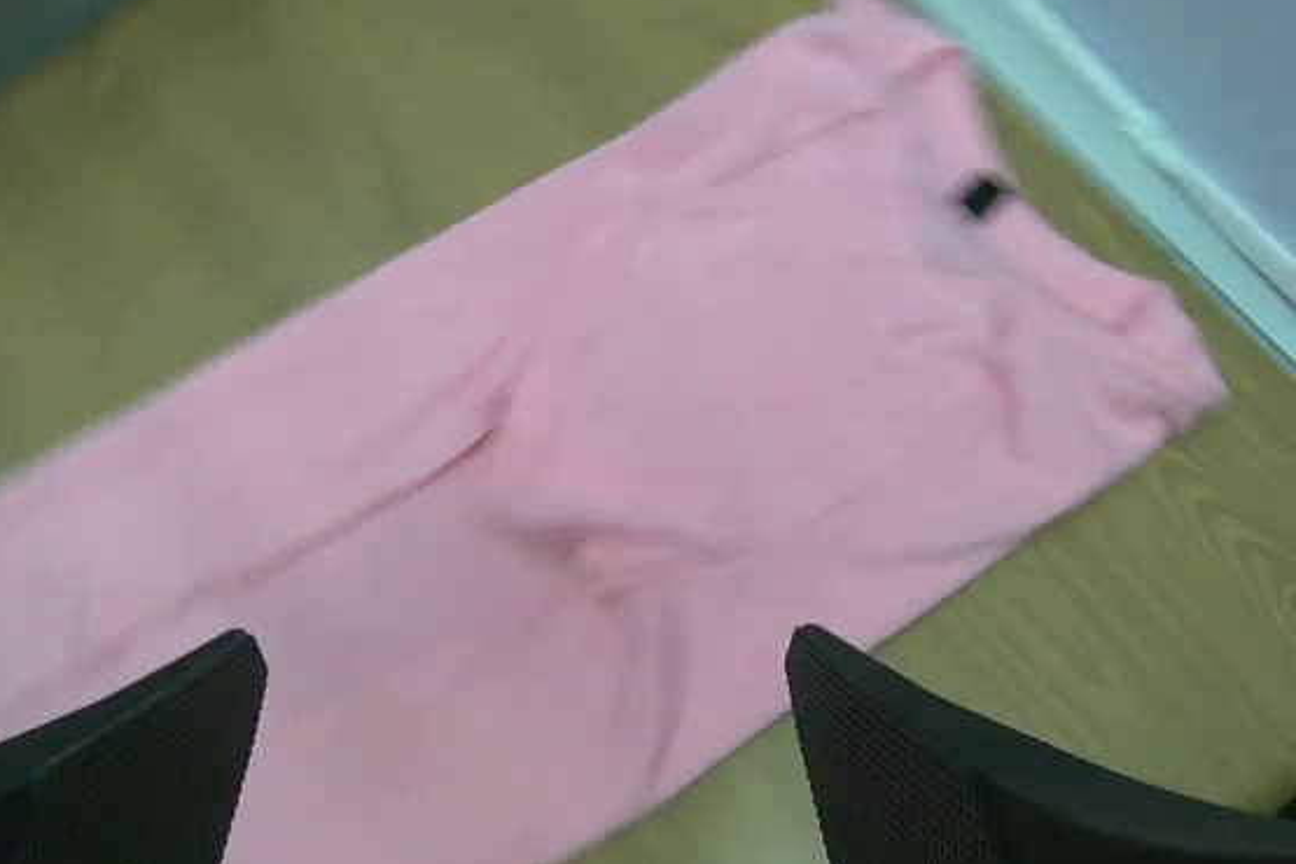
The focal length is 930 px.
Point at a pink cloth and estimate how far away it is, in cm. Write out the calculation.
Pixel: (722, 388)
Edges: (341, 295), (643, 811)
Size in pixels = √((643 − 341)² + (811 − 295)²) = 598 px
True size ≈ 24.1 cm
Depth = focal length × true size ÷ size in pixels = 930 × 24.1 ÷ 598 = 37.5 cm
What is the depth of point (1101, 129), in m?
0.390
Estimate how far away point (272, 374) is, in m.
0.384
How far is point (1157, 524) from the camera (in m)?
0.348
